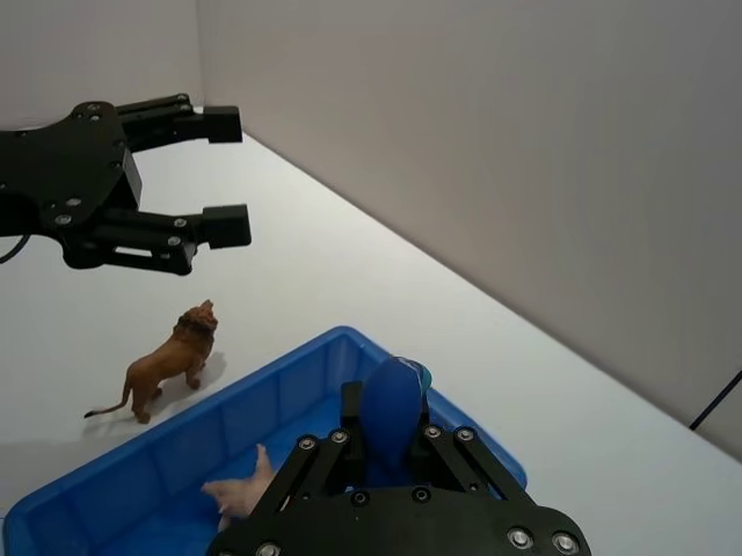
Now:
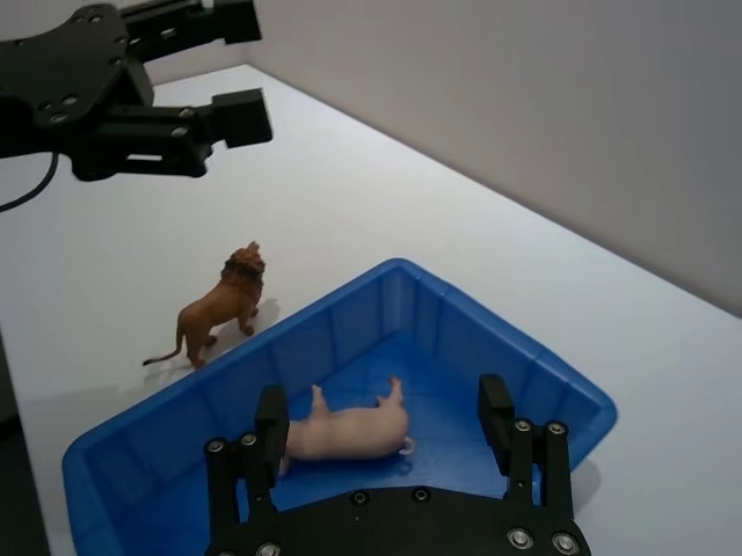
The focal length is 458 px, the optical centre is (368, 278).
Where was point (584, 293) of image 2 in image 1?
[506, 360]
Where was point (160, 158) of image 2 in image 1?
[149, 253]
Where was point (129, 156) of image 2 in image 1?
[117, 249]
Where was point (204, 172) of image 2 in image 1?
[190, 270]
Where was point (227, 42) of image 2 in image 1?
[211, 141]
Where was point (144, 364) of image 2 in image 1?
[85, 416]
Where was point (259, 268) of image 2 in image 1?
[211, 325]
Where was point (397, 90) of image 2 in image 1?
[349, 156]
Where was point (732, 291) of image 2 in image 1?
[625, 364]
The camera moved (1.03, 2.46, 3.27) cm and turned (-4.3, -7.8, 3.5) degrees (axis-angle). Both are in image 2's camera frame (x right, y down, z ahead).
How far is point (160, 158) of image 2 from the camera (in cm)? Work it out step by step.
Match in image 1: (149, 253)
Lens distortion: small
With the camera's turn undone = (149, 253) rotated by (4.3, 7.8, -3.5) degrees = (218, 232)
Parallax in y = 232 - 158 = 74 px
Pixels from centre = 232 - 278 = -46 px
Depth = (focal length · move down - pixels from centre · move ahead) / parallax = (458 · 2.46 - (-46) · 3.27) / 74 = (1126.68 - (-150.42)) / 74 = 1277.1 / 74 = 17.3 cm
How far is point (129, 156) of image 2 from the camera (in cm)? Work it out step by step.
Match in image 1: (117, 249)
Lens distortion: small
With the camera's turn undone = (117, 249) rotated by (4.3, 7.8, -3.5) degrees = (189, 230)
Parallax in y = 230 - 156 = 74 px
Pixels from centre = 230 - 278 = -48 px
Depth = (focal length · move down - pixels from centre · move ahead) / parallax = (458 · 2.46 - (-48) · 3.27) / 74 = (1126.68 - (-156.96)) / 74 = 1283.64 / 74 = 17.3 cm
